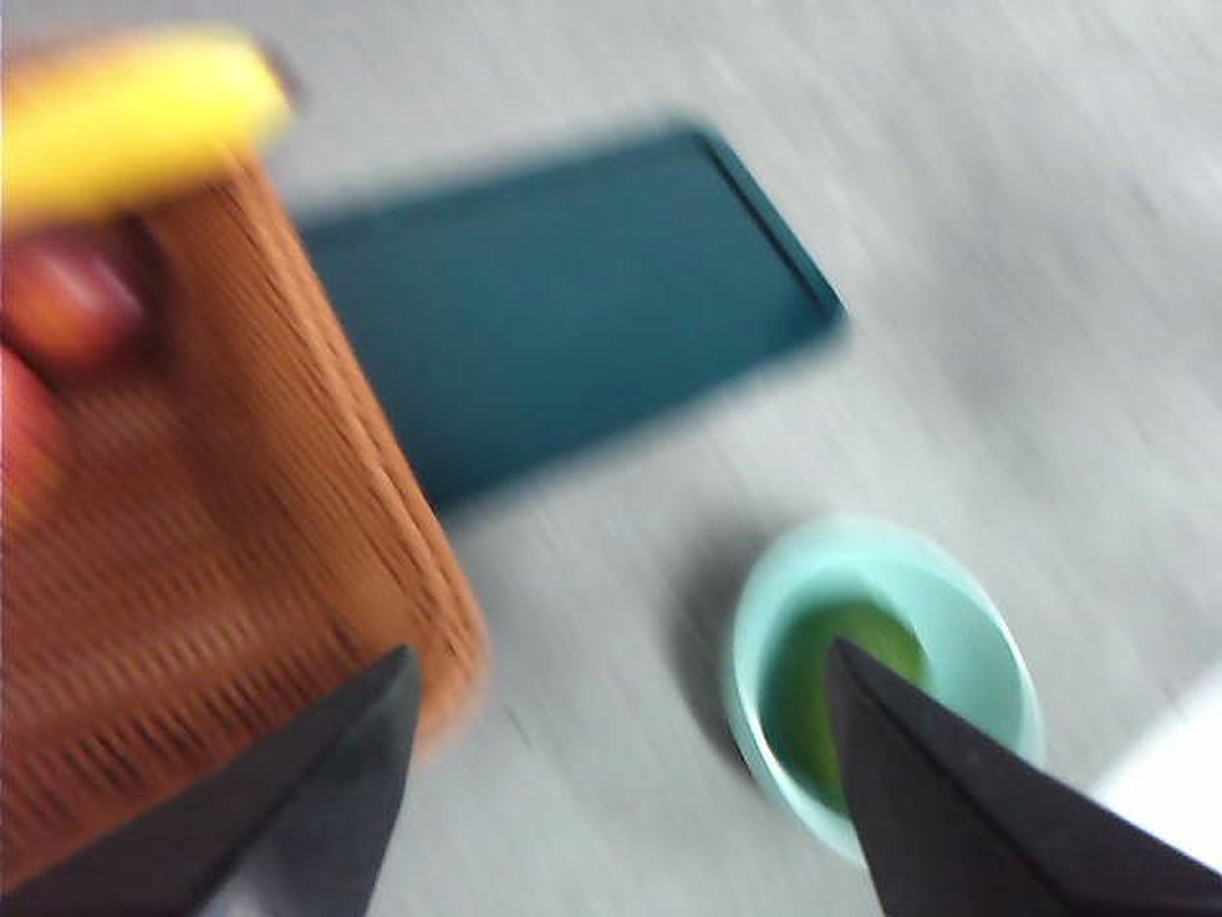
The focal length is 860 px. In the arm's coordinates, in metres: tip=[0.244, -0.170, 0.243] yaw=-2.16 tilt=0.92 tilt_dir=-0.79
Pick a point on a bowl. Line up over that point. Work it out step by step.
Bowl: pixel (772, 631)
Spot straight below the gripper: (476, 852)
Error right in the picture ≈ 0.107 m
Error up in the picture ≈ 0.079 m
Picture right, in the arm's axes = (cos(yaw), sin(yaw)) = (cos(-2.16), sin(-2.16)) = (-0.556, -0.831)
Picture up, in the arm's axes = (-sin(yaw), cos(yaw)) = (0.831, -0.556)
Move = error right × picture right + error up × picture up = 0.107 × (-0.556, -0.831) + 0.079 × (0.831, -0.556) = (0.006, -0.133) m
New position = tip + move = (0.244, -0.170) + (0.006, -0.133) = (0.250, -0.303) m
Distance to move = √(0.006² + (-0.133)²) = 0.133 m
Lined up to begin with (within 0.02 m)? 0.133 ≥ 0.02, so no
